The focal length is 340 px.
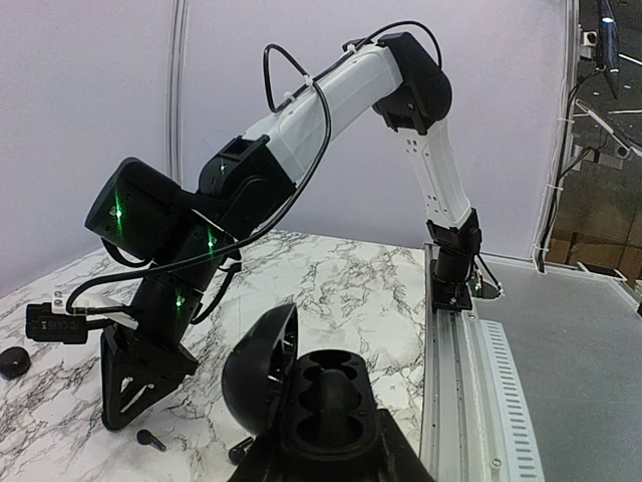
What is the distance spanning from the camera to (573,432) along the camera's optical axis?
0.271m

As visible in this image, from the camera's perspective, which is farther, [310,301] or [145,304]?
[310,301]

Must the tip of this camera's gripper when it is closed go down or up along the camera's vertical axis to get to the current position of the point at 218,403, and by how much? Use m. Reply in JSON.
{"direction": "down", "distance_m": 0.107}

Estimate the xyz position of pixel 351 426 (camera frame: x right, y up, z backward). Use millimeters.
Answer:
(6, -41, -71)

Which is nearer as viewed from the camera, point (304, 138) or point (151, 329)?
point (151, 329)

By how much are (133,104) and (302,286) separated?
2.126 ft

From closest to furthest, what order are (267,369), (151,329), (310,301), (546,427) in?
(267,369), (151,329), (546,427), (310,301)

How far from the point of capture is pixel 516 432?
0.934ft

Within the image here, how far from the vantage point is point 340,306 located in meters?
0.515

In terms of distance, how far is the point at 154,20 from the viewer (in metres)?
0.696

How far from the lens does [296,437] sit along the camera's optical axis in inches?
2.58

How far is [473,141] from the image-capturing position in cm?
70.4

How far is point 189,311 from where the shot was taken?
0.893 ft

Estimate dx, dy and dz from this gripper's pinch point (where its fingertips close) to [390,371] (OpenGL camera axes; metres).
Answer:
(0.074, -0.093, -0.287)

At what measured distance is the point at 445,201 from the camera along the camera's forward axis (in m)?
0.472

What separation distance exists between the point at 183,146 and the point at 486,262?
34.55 inches

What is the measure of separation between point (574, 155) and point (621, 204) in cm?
150.6

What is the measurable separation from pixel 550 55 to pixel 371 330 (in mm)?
729

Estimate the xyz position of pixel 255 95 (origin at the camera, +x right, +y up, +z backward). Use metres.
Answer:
(-0.187, 0.394, -0.808)

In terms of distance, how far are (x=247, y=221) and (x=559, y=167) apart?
0.726m

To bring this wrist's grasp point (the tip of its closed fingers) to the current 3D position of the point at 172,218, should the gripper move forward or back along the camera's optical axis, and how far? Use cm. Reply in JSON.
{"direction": "forward", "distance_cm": 15.7}

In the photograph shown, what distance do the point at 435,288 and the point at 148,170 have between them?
484 millimetres

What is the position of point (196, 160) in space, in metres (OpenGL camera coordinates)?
(-0.380, 0.254, -0.911)

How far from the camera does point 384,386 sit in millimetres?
356

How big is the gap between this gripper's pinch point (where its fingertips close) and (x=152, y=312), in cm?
21.6

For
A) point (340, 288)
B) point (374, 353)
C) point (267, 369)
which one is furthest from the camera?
point (340, 288)
